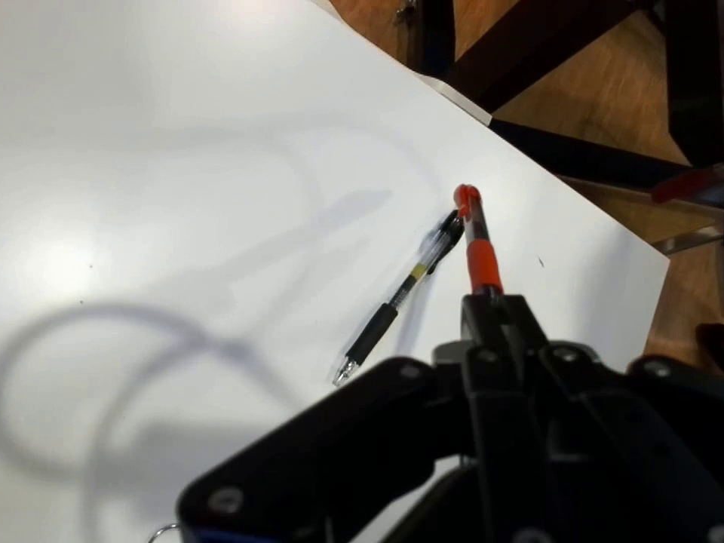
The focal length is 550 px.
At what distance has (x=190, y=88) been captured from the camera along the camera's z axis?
1.028 ft

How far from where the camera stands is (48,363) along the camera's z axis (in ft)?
0.889

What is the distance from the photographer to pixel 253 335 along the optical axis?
11.99 inches

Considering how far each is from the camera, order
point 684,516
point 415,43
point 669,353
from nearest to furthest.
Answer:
point 684,516, point 415,43, point 669,353

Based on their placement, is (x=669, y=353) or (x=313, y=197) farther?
(x=669, y=353)

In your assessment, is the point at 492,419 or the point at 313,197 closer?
the point at 492,419

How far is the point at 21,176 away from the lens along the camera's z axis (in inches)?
10.99

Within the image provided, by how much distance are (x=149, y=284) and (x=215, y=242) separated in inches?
1.57

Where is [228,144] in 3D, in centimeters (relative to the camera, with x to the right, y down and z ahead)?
(-7.5, -7.1, 31.5)

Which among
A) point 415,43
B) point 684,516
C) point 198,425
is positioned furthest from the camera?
point 415,43

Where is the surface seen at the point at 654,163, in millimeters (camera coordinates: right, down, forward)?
(731, -270, 1345)

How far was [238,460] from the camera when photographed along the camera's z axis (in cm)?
9.6

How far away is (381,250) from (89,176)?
0.530 ft

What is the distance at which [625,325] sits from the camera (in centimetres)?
39.2

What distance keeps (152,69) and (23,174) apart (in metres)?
0.085

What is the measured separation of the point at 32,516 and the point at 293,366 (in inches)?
5.33

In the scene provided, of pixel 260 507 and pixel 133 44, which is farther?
pixel 133 44

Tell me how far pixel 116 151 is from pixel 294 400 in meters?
0.161

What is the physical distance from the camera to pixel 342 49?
1.145 feet

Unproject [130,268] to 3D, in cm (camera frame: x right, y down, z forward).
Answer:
(-11.7, -0.2, 28.9)

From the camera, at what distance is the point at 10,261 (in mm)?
272

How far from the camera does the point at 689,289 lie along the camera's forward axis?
4.763 feet

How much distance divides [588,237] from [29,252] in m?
0.345
